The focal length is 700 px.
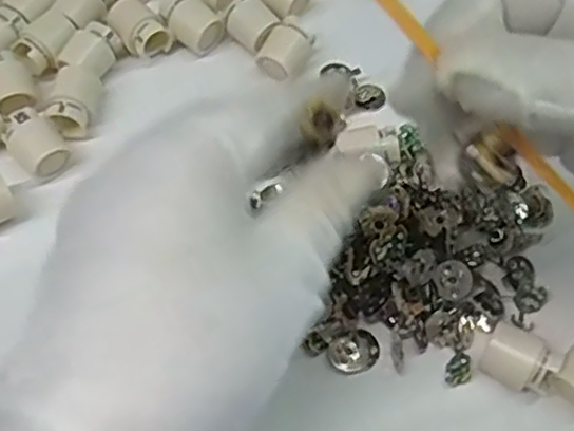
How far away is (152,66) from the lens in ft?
1.106

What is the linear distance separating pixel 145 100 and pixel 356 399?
16.8cm

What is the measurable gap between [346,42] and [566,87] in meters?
0.186

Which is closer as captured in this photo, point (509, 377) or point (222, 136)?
point (222, 136)

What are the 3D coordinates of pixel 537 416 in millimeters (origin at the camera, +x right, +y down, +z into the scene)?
(94, 75, 260)

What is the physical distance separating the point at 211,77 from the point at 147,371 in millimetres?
213

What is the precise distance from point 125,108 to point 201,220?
0.180m

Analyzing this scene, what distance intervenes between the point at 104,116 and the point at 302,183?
15.9 cm

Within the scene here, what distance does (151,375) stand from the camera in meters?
0.149

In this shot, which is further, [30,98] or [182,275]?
[30,98]

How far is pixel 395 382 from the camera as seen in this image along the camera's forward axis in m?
0.269

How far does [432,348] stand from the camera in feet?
0.898

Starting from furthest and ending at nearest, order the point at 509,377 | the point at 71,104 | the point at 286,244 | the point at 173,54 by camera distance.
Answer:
the point at 173,54, the point at 71,104, the point at 509,377, the point at 286,244

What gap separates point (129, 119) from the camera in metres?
0.327

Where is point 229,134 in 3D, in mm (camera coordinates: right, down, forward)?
(-15, -21, 182)

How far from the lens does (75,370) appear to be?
0.153 m

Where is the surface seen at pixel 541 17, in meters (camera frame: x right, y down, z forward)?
(0.068, -0.053, 0.185)

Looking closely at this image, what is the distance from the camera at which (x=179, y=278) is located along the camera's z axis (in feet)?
0.516

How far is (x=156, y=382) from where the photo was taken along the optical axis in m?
0.149

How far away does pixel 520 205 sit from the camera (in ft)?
0.966

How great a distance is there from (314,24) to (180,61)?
69 mm

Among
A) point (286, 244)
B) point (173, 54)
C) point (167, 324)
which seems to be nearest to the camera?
point (167, 324)
